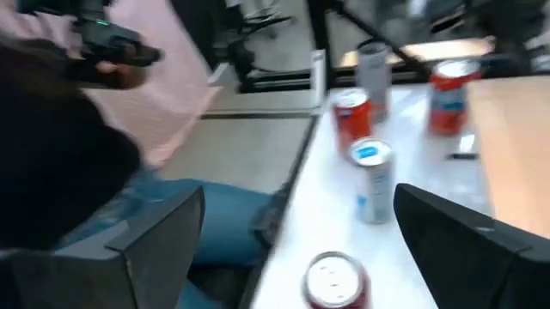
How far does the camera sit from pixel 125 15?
5.510ft

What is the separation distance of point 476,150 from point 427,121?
0.094 m

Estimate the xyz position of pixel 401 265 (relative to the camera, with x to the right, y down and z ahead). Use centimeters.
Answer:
(17.3, 15.0, 37.3)

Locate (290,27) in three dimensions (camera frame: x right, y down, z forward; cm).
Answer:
(19.3, -145.8, 317.7)

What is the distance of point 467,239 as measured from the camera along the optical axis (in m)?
0.073

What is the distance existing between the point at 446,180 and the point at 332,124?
251 mm

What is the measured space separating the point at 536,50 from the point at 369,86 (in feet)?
0.918

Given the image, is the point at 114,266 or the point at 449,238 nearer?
the point at 114,266

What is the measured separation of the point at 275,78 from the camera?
2.626ft

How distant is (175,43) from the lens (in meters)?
2.005

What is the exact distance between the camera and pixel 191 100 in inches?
86.19

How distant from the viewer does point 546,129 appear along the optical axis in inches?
11.17

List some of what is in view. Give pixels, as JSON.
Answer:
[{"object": "person", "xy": [102, 172]}]

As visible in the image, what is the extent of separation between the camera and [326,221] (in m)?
0.452

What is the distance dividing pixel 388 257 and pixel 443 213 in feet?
1.136

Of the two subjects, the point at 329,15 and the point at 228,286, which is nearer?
the point at 228,286

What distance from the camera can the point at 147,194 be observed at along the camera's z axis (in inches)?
22.15
